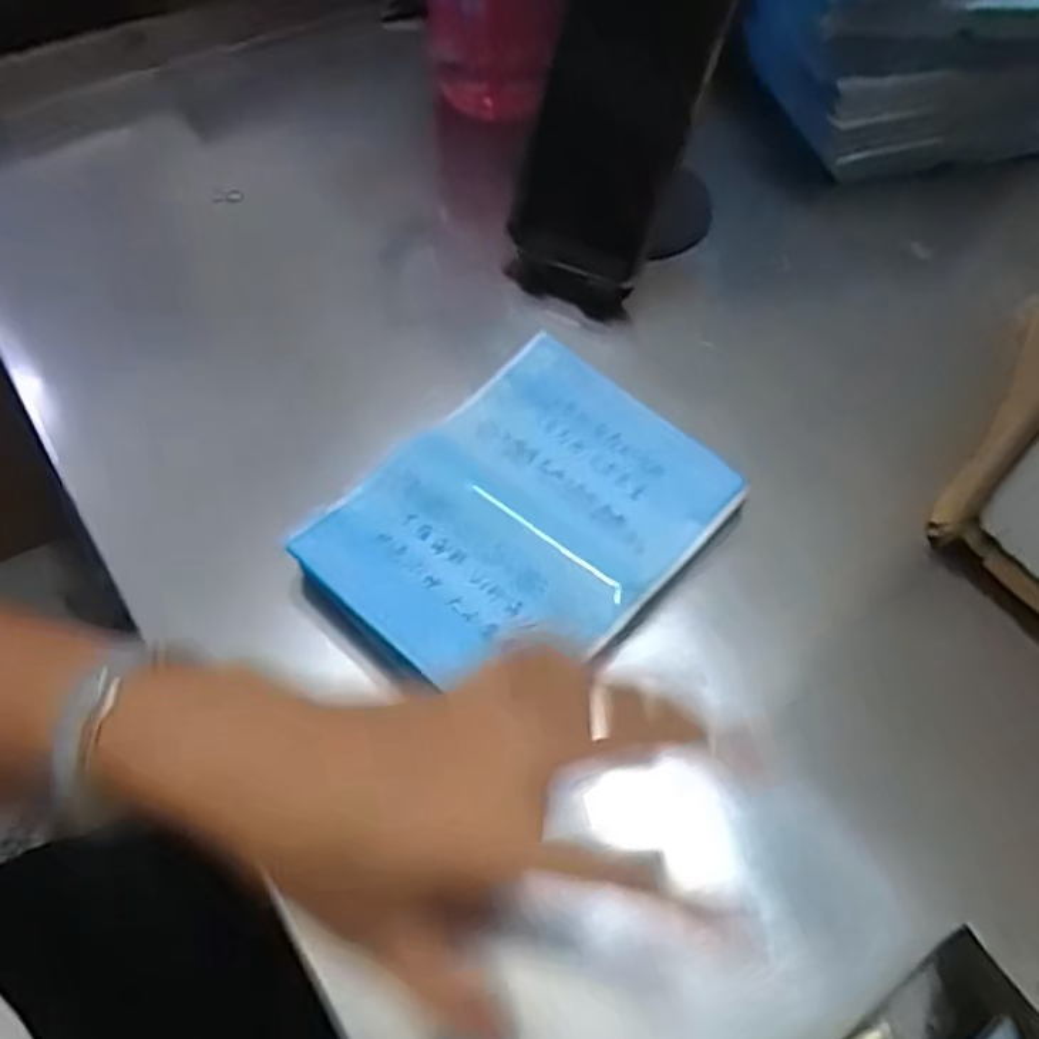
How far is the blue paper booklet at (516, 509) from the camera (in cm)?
35.4
